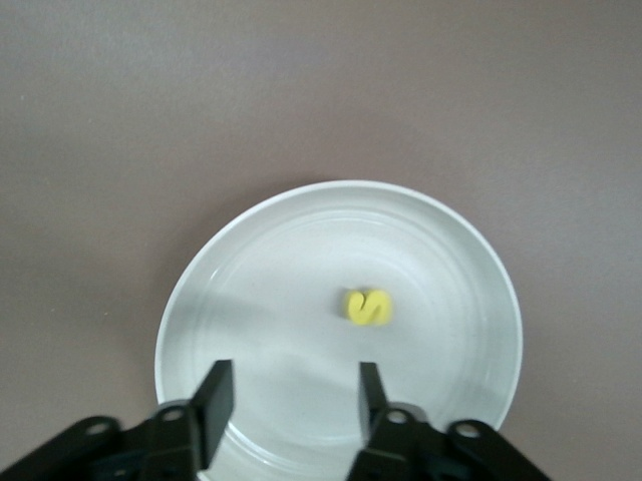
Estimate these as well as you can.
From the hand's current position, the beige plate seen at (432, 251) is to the right.
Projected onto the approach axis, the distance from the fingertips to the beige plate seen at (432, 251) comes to 2.3 in.
